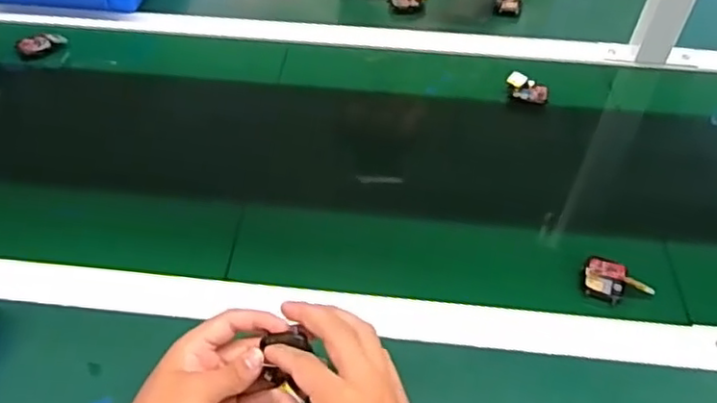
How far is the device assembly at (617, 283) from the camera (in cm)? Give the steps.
Edges: (581, 271), (654, 296)
Physical size ≈ 7.0 cm
Size in pixels = √((654 − 581)² + (296 − 271)²) = 77 px
Focal length ≈ 640 px
Distance = focal length × physical size / size in pixels = 640 × 7.0 / 77 = 58.2 cm
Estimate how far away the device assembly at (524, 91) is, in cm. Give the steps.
Edges: (505, 83), (549, 94)
Physical size ≈ 5.4 cm
Size in pixels = √((549 − 505)² + (94 − 83)²) = 45 px
Distance = focal length × physical size / size in pixels = 640 × 5.4 / 45 = 76.8 cm
